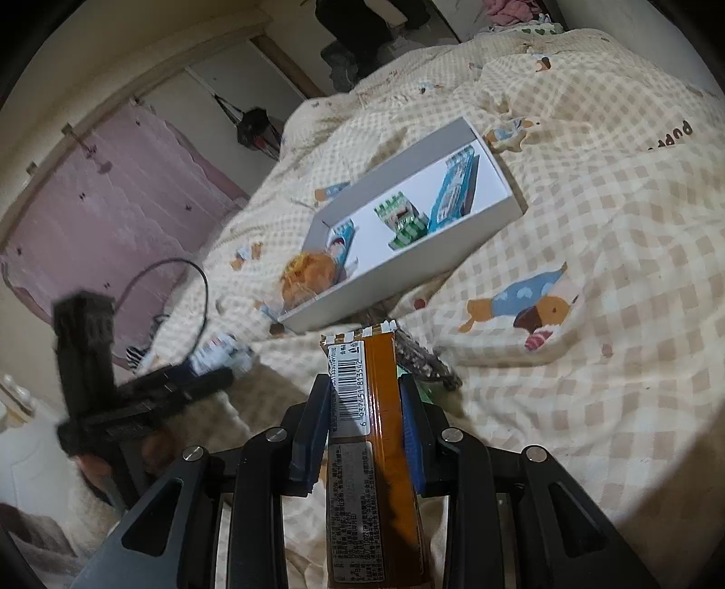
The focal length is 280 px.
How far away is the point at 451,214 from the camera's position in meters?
0.211

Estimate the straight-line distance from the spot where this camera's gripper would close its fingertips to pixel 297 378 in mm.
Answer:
134

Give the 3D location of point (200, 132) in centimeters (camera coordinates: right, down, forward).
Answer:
(-113.2, -122.4, 138.0)

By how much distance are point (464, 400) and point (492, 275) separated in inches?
3.07

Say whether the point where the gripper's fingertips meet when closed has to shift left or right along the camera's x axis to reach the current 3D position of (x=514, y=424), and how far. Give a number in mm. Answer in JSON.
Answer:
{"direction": "right", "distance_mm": 63}

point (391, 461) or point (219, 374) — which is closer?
point (391, 461)

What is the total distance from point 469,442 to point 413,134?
1.224ft

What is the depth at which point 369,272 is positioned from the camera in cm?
22.2

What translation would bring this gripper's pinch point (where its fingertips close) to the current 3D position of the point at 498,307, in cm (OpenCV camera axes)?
(7.0, -3.8, 0.8)

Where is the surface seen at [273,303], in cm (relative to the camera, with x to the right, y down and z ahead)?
(-11.3, -0.8, 33.2)

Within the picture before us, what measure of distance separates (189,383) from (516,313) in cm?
20.4

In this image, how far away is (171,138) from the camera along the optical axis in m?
1.204

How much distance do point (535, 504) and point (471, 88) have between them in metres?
0.500

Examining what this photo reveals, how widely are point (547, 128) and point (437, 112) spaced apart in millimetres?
180

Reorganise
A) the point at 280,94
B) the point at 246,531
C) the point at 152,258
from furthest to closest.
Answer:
1. the point at 280,94
2. the point at 152,258
3. the point at 246,531

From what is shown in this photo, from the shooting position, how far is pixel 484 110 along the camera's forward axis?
0.259 metres

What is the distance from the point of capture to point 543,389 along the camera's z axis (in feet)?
0.308

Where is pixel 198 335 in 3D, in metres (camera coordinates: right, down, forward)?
(-0.210, 0.031, 0.305)

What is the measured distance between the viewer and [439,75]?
1.585 feet

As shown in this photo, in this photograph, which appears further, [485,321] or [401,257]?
[401,257]

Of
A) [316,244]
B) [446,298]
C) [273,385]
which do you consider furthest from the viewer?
[316,244]

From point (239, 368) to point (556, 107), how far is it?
37.8 centimetres

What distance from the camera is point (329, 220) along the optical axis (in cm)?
41.1

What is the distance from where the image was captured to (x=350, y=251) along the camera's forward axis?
0.339m

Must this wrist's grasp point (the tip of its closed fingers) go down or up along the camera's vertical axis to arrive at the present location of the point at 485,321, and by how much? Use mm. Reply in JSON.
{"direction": "up", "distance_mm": 31}

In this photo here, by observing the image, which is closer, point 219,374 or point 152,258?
point 219,374

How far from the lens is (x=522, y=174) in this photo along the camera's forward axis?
0.194 meters
